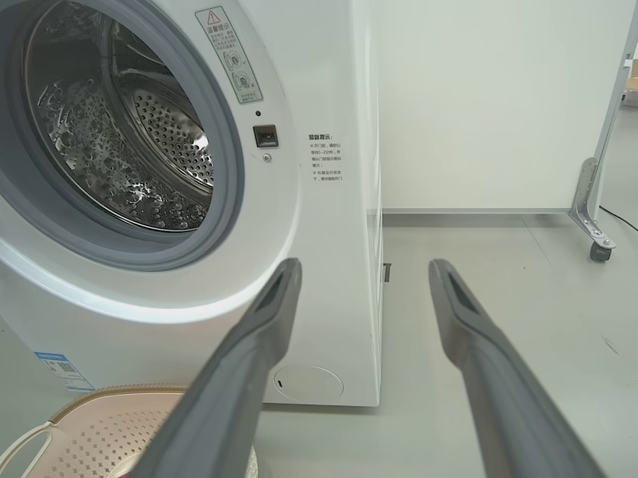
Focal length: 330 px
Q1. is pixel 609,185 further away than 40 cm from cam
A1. yes

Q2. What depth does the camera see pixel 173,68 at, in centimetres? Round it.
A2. 28 cm

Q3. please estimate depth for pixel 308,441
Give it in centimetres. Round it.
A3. 50 cm

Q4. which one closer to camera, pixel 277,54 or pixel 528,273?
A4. pixel 277,54

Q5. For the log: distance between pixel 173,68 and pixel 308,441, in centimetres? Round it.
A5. 51 cm

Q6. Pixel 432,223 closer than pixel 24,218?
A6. no

